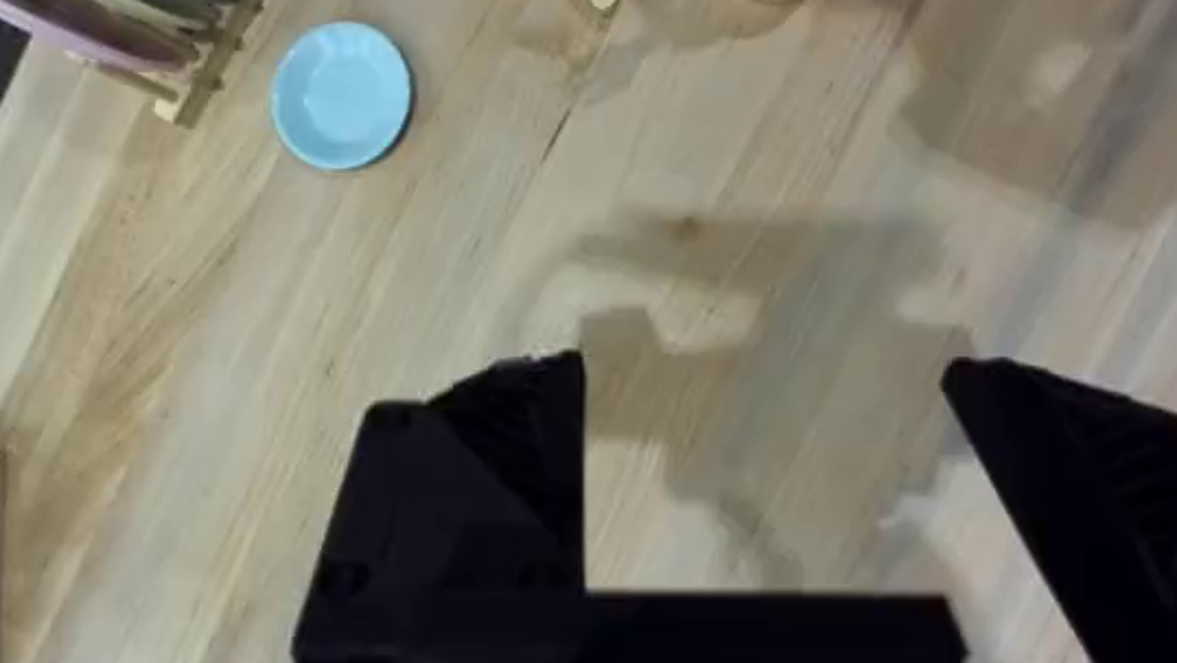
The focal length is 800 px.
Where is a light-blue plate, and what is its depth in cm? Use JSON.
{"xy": [342, 84], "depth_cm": 43.1}
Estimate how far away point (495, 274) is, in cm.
41.9
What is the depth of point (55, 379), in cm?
46.0
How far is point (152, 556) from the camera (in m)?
0.45
